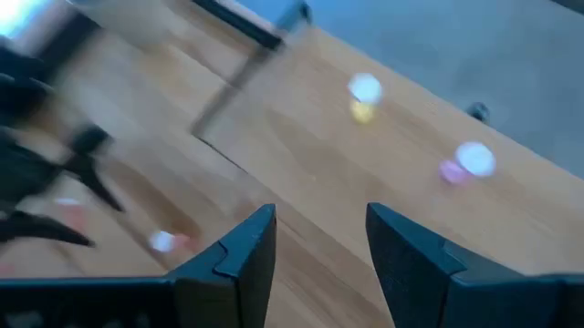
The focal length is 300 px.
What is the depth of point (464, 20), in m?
1.431
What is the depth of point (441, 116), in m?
0.328
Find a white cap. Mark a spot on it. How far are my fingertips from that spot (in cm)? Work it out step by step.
Where the fingertips would meet: at (326, 215), depth ~ 10.9 cm
White cap: at (366, 89), depth ~ 28.0 cm
Forward = object depth - fingertip depth = 28.0 - 10.9 = 17.1 cm
Right of the fingertips ~ 5.4 cm
Down from the fingertips ~ -9.0 cm
Straight-line distance = sqrt(forward**2 + right**2 + down**2) = sqrt(17.1**2 + 5.4**2 + (-9.0)**2) = 20.1 cm
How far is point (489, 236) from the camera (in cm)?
29.2
